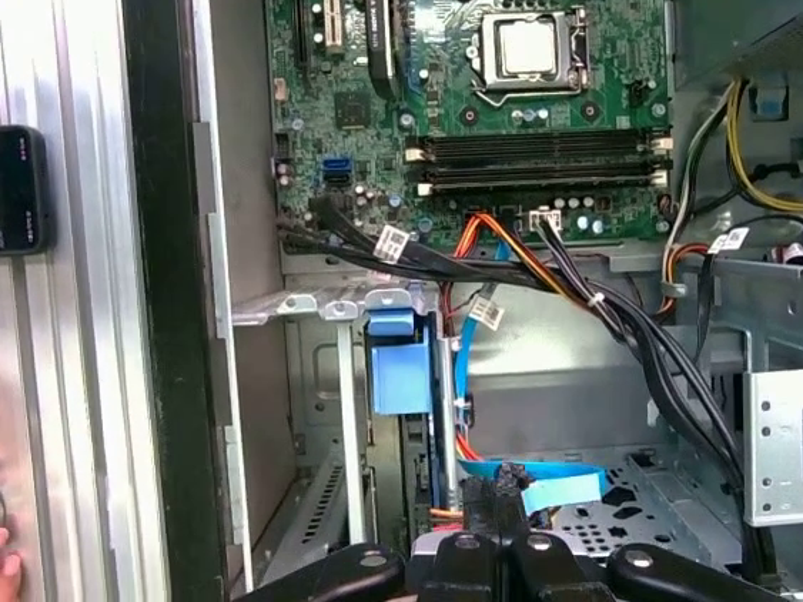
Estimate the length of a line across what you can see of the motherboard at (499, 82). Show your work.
True size: about 24.1 cm
Endpoints: (273, 82), (666, 82)
Size in the image = 666 - 273 = 393 px
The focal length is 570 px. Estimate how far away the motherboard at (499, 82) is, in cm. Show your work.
Distance = focal length * true size / size in the image = 570 * 24.1 / 393 = 35.0 cm
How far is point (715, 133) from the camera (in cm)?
35.7
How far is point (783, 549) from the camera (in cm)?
24.6
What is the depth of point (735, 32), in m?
0.286
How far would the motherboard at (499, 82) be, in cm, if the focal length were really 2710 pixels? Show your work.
Distance = focal length * true size / size in the image = 2710 * 24.1 / 393 = 166.2 cm
